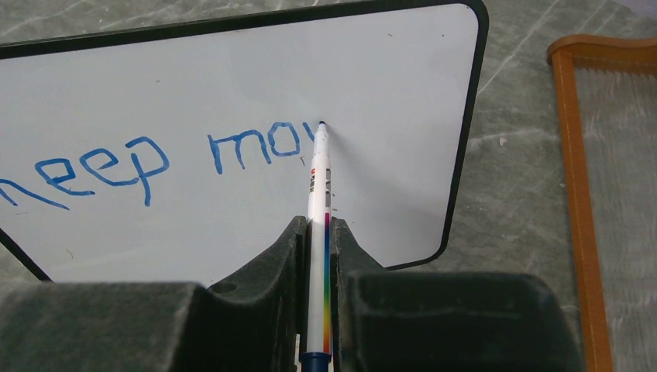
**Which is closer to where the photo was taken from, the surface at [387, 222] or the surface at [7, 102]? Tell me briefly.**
The surface at [7, 102] is the nearer one.

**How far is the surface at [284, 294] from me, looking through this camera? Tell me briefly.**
Roughly 8.1 cm.

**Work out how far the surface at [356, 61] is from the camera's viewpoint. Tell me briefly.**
Close to 17.7 cm.

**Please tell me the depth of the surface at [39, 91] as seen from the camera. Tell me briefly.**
15.9 cm or so.

